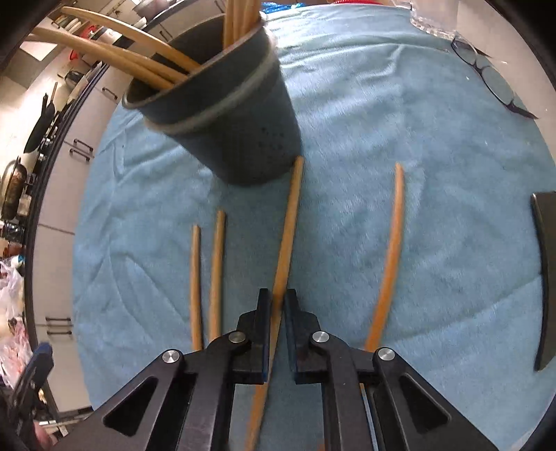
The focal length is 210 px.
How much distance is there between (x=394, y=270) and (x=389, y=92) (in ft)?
0.49

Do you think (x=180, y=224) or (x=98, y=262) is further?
(x=98, y=262)

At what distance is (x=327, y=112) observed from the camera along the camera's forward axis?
144 mm

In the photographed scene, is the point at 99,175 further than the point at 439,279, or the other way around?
the point at 99,175

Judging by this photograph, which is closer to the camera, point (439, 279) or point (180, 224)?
point (439, 279)

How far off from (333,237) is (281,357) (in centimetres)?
8.2

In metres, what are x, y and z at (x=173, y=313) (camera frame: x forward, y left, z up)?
(0.151, 0.080, -0.059)

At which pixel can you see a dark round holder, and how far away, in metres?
[236, 115], 0.081 metres

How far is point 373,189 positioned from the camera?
0.12 m

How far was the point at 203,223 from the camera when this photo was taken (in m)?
0.16

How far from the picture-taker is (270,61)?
6.8 cm

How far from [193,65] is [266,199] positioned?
102 millimetres

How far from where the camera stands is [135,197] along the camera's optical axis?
0.19 m

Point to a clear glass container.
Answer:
(430,17)

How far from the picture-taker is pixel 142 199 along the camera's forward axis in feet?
0.61

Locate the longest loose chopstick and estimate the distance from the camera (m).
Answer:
(292, 215), 0.132 m

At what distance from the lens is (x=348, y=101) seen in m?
0.14

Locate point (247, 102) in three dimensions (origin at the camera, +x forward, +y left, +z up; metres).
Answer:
(0.078, 0.011, 0.059)

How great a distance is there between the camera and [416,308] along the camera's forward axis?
10.2 cm

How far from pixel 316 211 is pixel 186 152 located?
0.14 m

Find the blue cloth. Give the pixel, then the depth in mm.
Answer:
(434, 145), 113 mm
